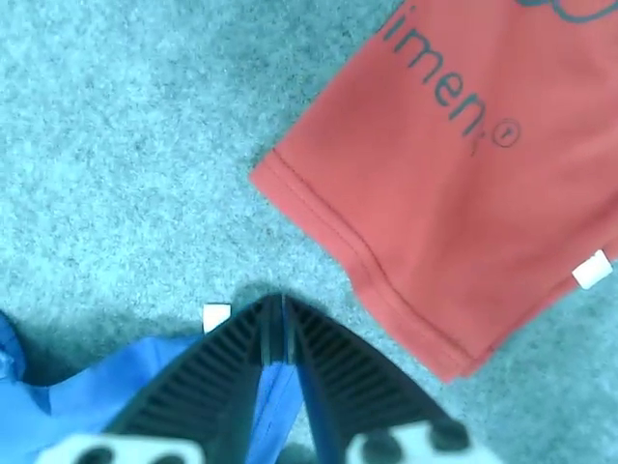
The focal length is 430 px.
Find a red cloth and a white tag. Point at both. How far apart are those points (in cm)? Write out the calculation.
Red cloth: pixel (449, 168), depth ≈ 18.2 cm
White tag: pixel (595, 268), depth ≈ 19.0 cm
Difference in the image plane ≈ 7.8 cm
Depth difference = 19.0 − 18.2 = 0.8 cm
Distance = √(difference in the image plane² + depth difference²) = √(7.8² + 0.8²) = 7.8 cm
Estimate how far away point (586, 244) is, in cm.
18.8
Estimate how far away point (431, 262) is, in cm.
19.4
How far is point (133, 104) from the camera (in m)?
0.187
